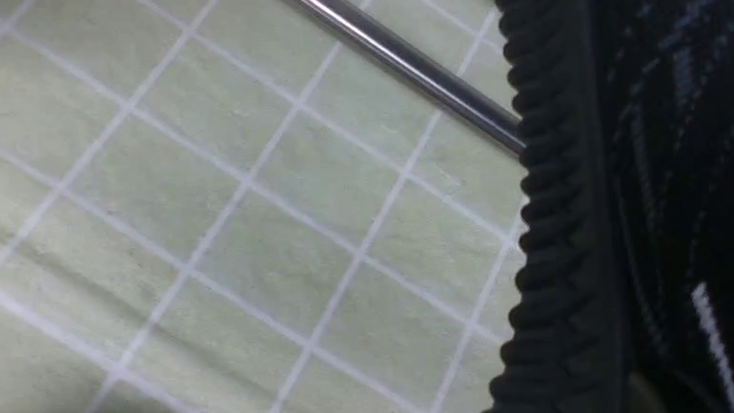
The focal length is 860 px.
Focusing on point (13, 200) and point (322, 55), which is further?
point (322, 55)

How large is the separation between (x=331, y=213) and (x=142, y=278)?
70 millimetres

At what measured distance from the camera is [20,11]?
271 mm

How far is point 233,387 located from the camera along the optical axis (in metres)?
0.254

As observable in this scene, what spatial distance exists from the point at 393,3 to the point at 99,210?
146 mm

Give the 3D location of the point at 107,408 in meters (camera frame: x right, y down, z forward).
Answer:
(-0.071, 0.056, 0.234)

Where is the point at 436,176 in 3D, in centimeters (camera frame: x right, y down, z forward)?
(2.5, -1.1, 31.6)

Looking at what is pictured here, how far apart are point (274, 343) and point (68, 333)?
0.062 m

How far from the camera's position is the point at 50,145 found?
0.842 ft

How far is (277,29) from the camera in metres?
0.309

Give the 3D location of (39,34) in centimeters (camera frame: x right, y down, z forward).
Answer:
(-10.3, -5.4, 27.0)

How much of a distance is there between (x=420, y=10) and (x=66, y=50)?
0.139 m

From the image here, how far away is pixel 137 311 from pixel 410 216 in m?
0.104

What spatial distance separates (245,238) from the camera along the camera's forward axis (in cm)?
27.3

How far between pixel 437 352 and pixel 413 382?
14mm

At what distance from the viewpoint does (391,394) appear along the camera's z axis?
282 mm

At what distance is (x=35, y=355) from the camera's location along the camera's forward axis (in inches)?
9.09

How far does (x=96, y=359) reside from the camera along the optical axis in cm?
23.7

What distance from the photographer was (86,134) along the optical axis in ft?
0.862
